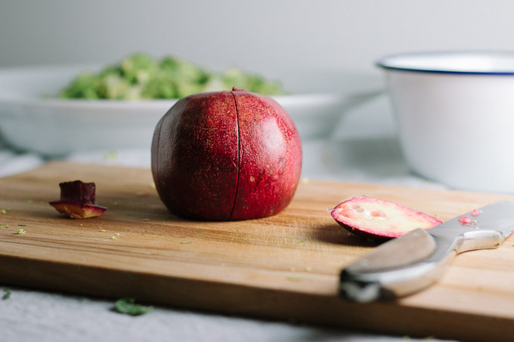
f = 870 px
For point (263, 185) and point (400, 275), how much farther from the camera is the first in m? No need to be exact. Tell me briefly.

Point (263, 185) sits 0.13 m further back.

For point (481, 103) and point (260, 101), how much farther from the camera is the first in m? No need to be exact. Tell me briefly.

Point (481, 103) sits 0.12 m further back.

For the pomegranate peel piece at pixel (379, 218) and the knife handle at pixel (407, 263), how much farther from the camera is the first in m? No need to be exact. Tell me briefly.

The pomegranate peel piece at pixel (379, 218) sits 0.10 m further back.

